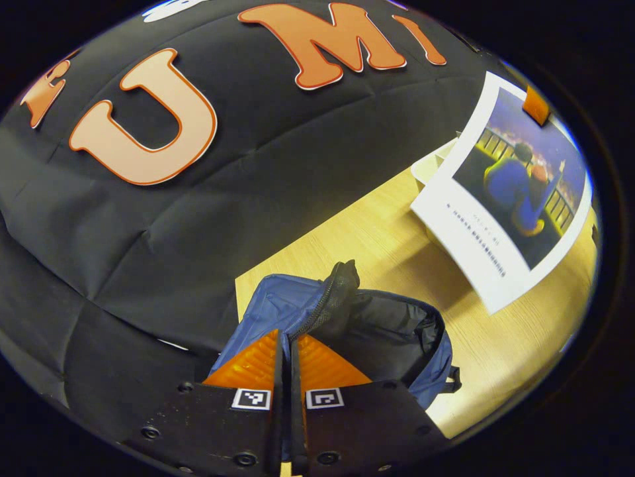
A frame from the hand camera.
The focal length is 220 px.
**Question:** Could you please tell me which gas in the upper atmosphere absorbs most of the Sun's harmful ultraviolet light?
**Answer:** Ozone

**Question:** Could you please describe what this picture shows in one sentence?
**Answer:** A fisheye view shows a gripper with orange fingers in front of an open blue bag on a light wooden table, with a printed picture hanging at the right and large orange and peach letters on black fabric behind.

**Question:** For this image, is the wooden table at (360, 225) less than 1000 mm away from the camera?
**Answer:** Yes

**Question:** Compute the depth of point (235, 231) in camera coordinates. (Unit: millimeters) Roughly is fine.
**Answer:** 541 mm

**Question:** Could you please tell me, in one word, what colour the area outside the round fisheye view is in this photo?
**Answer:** Black

**Question:** what is distance of point (297, 145) to the camera
(Unit: millimeters) Roughly is fine.
**Answer:** 441 mm

**Question:** How much distance lies between the wooden table at (360, 225) and point (147, 116), point to point (millimeters)? Roughly is fine.
**Answer:** 600 mm

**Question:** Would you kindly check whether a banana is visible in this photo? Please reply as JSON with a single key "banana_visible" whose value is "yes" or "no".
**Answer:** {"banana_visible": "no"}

